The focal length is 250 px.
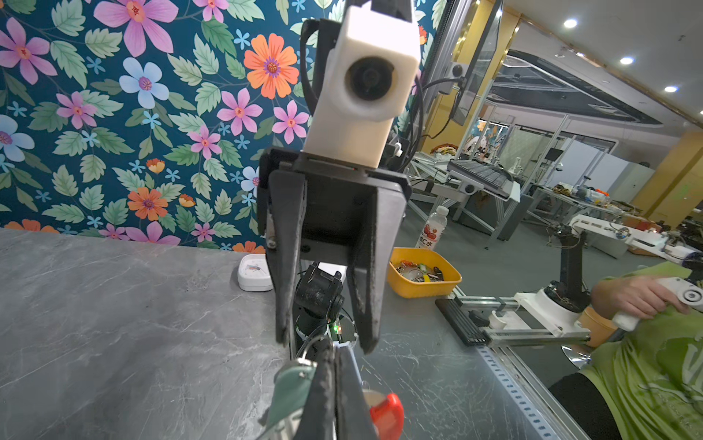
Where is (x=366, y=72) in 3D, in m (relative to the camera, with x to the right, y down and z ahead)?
(0.012, -0.060, 0.105)

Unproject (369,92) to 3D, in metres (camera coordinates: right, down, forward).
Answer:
(0.015, -0.056, 0.112)

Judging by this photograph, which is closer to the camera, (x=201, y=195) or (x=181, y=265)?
(x=181, y=265)

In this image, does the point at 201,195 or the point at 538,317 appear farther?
the point at 538,317

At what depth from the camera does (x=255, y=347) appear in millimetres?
463

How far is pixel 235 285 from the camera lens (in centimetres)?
57.9

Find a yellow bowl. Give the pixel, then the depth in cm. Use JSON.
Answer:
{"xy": [423, 272], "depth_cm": 81.2}

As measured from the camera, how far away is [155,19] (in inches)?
19.00

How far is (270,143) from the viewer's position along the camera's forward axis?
641mm

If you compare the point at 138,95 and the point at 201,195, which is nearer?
the point at 138,95

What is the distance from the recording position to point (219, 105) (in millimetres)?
576

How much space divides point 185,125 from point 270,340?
49.5 centimetres

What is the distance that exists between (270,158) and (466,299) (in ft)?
2.55

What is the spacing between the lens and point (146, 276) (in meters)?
0.53

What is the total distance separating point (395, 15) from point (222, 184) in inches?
25.61

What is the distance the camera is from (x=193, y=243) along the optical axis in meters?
0.71

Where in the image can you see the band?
(293, 389)

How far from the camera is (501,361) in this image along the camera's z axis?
1.994 ft

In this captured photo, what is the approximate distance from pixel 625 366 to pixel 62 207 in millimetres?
1456

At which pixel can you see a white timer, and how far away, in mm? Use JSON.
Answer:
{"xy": [253, 272], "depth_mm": 584}
